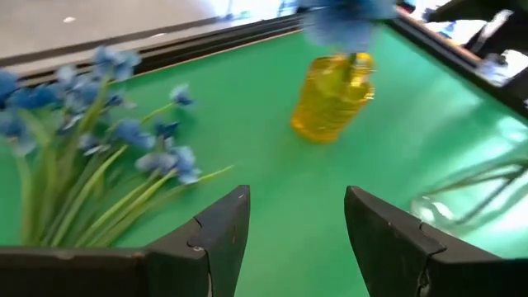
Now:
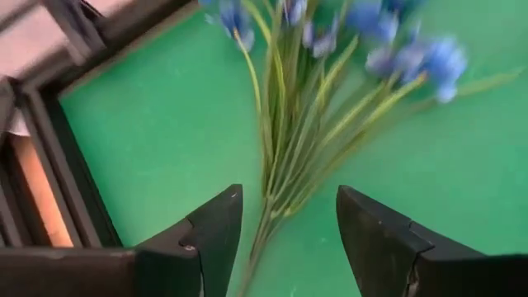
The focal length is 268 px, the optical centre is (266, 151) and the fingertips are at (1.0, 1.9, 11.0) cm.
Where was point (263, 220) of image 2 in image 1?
out of view
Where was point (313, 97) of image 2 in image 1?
[83, 186]
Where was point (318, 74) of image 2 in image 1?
[90, 169]
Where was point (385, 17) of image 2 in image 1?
[145, 132]
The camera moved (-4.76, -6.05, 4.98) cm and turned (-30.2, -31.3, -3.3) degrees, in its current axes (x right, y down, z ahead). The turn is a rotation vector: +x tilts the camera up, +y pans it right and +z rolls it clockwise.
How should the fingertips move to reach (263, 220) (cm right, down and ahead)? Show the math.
In image 1: out of view, so can't triangulate
Depth by eye ~ 17.8 cm
Right of the camera = (x - centre x) * depth / focal length = (263 - 266) * 17.8 / 268 = -0.2 cm
Down from the camera = (y - centre y) * depth / focal length = (220 - 151) * 17.8 / 268 = 4.6 cm
Offset = (right, down, depth) - fingertips = (-0.2, 4.6, 17.8) - (1.0, 1.9, 11.0) = (-1.2, 2.7, 6.8) cm
Between the fingers? no
